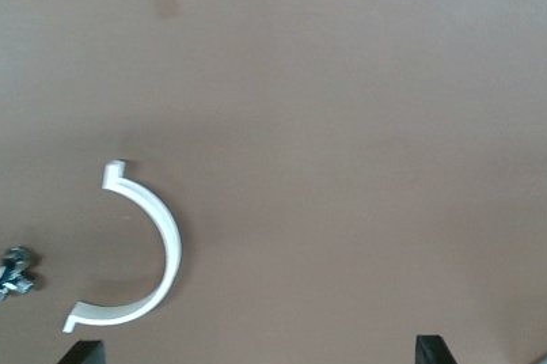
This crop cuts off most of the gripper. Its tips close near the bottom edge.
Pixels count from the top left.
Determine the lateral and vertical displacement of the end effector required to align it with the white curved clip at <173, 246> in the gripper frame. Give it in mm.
left by 120 mm, then down by 72 mm

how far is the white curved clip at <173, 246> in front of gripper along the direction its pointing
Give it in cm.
38.5 cm

